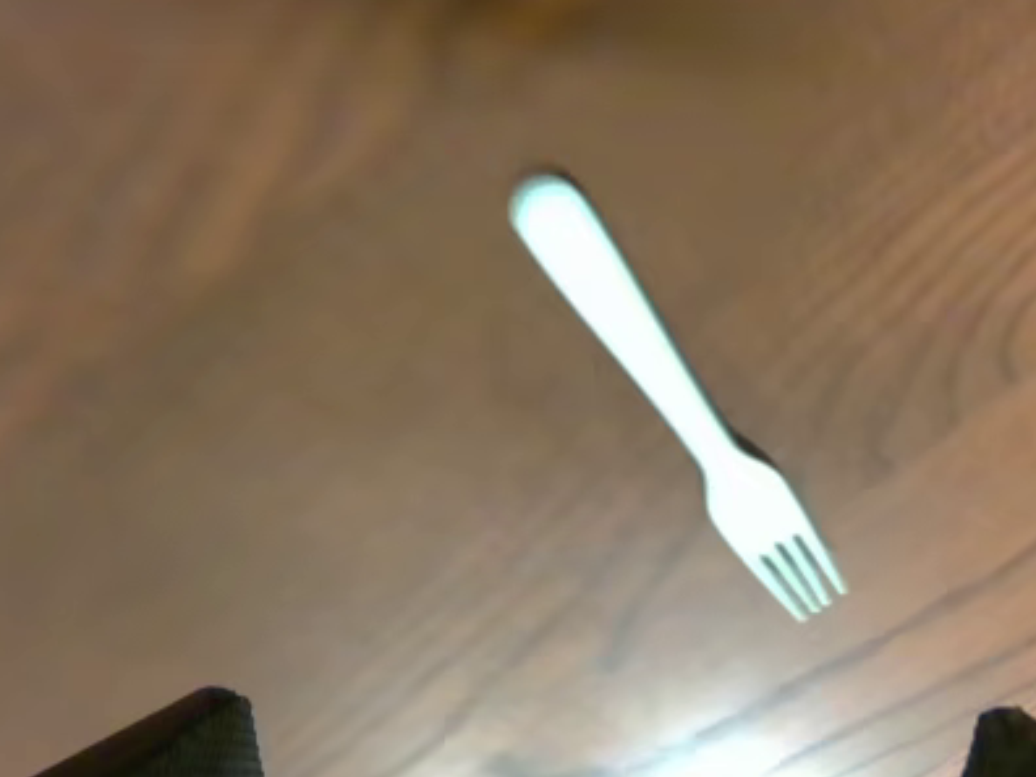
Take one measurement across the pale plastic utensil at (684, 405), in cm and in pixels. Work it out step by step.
True span ≈ 16.7 cm
Endpoints: (532, 179), (822, 609)
Span in the image = √((822 − 532)² + (609 − 179)²) = 519 px
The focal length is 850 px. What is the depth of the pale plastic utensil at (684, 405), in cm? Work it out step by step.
Distance from the camera = focal length × true span ÷ span in the image = 850 × 16.7 ÷ 519 = 27.4 cm
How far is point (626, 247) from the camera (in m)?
0.266
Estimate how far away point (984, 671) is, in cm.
28.8
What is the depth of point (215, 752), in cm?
8.6
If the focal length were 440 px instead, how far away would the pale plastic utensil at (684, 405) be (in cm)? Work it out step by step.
Distance from the camera = focal length × true span ÷ span in the image = 440 × 16.7 ÷ 519 = 14.2 cm
